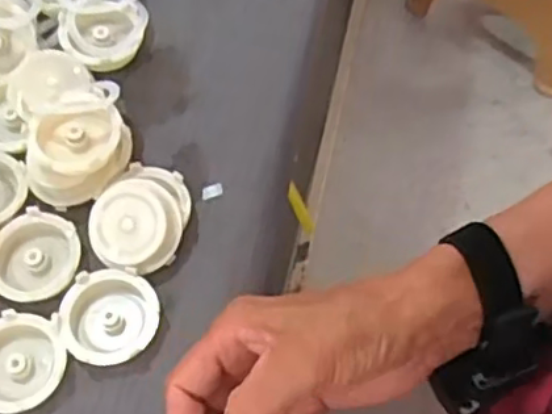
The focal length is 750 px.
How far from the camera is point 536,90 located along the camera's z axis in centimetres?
135.3

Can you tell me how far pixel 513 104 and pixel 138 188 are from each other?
101.7 centimetres

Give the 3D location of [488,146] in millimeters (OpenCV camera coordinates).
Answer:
(364, -102, 1295)

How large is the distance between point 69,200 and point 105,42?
5.12 inches

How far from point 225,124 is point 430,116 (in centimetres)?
86.2

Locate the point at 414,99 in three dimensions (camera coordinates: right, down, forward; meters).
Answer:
(0.243, -0.188, 1.330)

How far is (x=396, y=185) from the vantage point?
1.260 m

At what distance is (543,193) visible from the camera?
1.246 ft

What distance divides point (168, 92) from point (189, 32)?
0.179 feet

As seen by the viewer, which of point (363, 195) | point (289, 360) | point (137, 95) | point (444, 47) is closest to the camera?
point (289, 360)

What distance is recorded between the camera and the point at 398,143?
128.8cm

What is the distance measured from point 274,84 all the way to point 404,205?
29.38 inches

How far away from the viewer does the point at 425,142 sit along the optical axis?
4.242 ft

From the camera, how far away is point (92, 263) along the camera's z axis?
46.7 cm

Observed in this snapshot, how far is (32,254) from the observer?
459mm

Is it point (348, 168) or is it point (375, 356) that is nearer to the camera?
point (375, 356)

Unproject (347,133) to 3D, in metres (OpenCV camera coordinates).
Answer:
(0.122, -0.124, 1.286)

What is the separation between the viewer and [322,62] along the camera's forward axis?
1.379m

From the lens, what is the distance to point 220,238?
478 millimetres

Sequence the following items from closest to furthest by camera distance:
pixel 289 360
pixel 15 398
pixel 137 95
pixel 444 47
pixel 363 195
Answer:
pixel 289 360 < pixel 15 398 < pixel 137 95 < pixel 363 195 < pixel 444 47

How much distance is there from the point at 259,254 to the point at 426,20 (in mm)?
1052

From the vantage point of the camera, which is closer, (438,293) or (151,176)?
(438,293)

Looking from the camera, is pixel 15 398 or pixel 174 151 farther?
pixel 174 151
